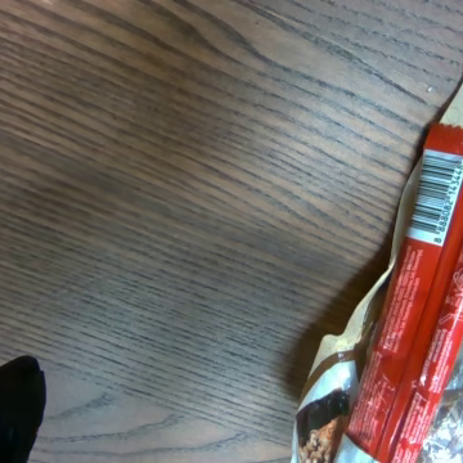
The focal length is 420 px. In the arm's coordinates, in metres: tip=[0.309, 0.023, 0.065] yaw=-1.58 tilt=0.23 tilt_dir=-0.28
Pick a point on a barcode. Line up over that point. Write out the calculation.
Barcode: pixel (445, 166)
Going straight down, the gripper lands at: (246, 273)
Gap right in the picture ≈ 0.070 m
Gap up in the picture ≈ 0.045 m
Picture right, in the arm's axes = (cos(yaw), sin(yaw)) = (cos(-1.58), sin(-1.58)) = (-0.009, -1.000)
Picture up, in the arm's axes = (-sin(yaw), cos(yaw)) = (1.000, -0.009)
Move = gap right × picture right + gap up × picture up = 0.070 × (-0.009, -1.000) + 0.045 × (1.000, -0.009) = (0.044, -0.070) m
Goal = tip + move = (0.309, 0.023) + (0.044, -0.070) = (0.353, -0.047) m
Length of the move = √(0.044² + (-0.070)²) = 0.083 m
Lined up to begin with (within 0.02 m)? 0.083 ≥ 0.02, so no
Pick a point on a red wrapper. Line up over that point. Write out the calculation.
Red wrapper: pixel (405, 380)
Going straight down, the gripper lands at: (246, 273)
Gap right in the picture ≈ 0.057 m
Gap up in the picture ≈ -0.032 m
Picture right, in the arm's axes = (cos(yaw), sin(yaw)) = (cos(-1.58), sin(-1.58)) = (-0.009, -1.000)
Picture up, in the arm's axes = (-sin(yaw), cos(yaw)) = (1.000, -0.009)
Move = gap right × picture right + gap up × picture up = 0.057 × (-0.009, -1.000) + (-0.032) × (1.000, -0.009) = (-0.033, -0.057) m
Goal = tip + move = (0.309, 0.023) + (-0.033, -0.057) = (0.276, -0.034) m
Length of the move = √((-0.033)² + (-0.057)²) = 0.066 m
Lined up to begin with (within 0.02 m)? 0.066 ≥ 0.02, so no
